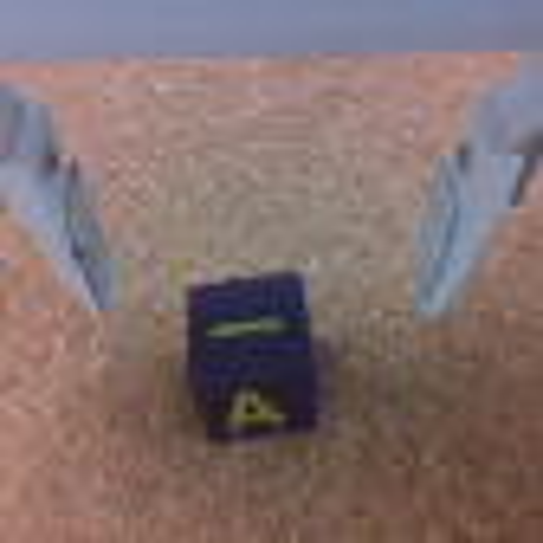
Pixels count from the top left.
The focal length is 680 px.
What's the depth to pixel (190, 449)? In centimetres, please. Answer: Looks like 20.7 cm.
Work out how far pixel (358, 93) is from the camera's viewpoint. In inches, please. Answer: Pixel (358, 93) sits about 12.0 in away.
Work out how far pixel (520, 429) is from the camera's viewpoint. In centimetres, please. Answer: 20.3 cm or so.
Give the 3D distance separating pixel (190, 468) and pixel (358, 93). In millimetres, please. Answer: Best guess: 183 mm.
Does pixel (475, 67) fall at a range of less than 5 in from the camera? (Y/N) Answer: N
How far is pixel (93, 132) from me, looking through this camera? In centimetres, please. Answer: Close to 30.3 cm.
